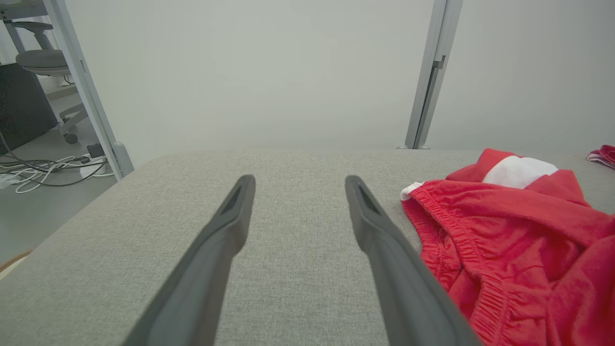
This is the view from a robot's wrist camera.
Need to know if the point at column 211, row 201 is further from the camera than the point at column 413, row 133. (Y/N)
N
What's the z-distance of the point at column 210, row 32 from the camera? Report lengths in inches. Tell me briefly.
Estimated at 24.9 inches.
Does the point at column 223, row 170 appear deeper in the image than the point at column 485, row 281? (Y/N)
Y
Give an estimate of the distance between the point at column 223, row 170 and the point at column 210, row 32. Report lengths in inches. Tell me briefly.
Straight line: 17.9 inches.
